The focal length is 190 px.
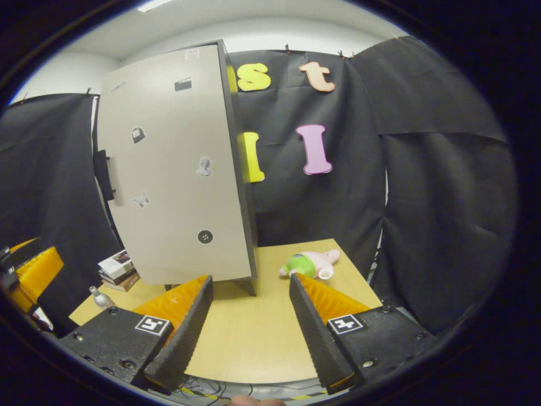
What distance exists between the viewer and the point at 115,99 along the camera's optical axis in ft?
0.915

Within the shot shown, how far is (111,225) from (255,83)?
4.628 ft

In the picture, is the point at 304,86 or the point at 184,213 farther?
the point at 304,86

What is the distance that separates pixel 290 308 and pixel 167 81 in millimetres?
833

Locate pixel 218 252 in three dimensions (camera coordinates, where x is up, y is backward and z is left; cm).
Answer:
(-14.8, -45.3, 13.5)

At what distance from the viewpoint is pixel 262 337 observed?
385 millimetres

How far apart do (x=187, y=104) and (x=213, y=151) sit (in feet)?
0.508

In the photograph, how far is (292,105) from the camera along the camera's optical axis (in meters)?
0.895

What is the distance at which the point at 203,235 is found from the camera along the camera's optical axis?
0.431 m

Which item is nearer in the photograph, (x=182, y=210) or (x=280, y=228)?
(x=182, y=210)

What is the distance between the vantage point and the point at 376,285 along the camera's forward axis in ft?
3.775

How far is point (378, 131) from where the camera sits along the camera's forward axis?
90.7 centimetres

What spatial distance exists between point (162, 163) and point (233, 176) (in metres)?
0.174

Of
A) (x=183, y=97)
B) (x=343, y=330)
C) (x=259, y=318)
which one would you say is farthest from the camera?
(x=259, y=318)

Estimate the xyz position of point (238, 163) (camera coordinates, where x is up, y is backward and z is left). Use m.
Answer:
(0.104, -0.415, 0.073)

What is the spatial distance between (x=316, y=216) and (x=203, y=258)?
0.760m

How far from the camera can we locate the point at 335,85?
85.7cm

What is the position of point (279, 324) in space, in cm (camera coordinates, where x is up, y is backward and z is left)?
(-41.0, -43.6, -4.1)

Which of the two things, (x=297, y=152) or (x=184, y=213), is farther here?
(x=297, y=152)

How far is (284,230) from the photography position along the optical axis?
1074 mm

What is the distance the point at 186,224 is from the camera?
1.358 ft

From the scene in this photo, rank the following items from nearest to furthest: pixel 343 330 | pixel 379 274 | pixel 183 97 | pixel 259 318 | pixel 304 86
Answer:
pixel 343 330, pixel 183 97, pixel 259 318, pixel 304 86, pixel 379 274

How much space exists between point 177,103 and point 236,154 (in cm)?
21.2
